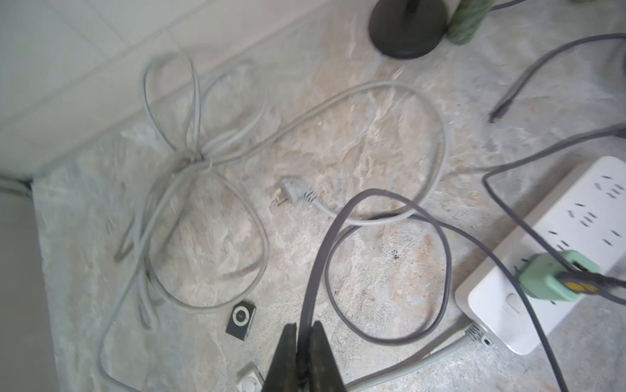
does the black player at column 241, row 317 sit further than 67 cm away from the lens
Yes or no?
no
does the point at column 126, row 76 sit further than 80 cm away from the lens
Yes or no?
no
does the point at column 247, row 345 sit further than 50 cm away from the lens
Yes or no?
no
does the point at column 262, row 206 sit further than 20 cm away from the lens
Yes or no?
yes
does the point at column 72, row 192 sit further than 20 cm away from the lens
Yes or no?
yes
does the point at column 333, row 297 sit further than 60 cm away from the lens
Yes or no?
no
